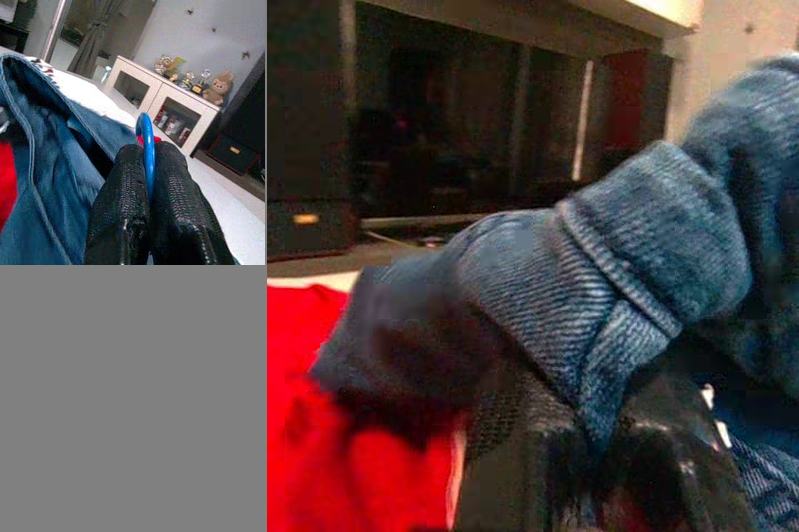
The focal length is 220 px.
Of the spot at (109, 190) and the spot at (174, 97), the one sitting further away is the spot at (174, 97).
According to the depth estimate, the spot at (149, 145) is 8.1 cm from the camera.
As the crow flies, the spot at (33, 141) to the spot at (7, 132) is 3.3 cm.
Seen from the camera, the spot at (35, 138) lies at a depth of 14.5 cm.
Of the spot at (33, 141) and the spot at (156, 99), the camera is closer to the spot at (33, 141).
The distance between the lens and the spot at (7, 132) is 16.0 cm.
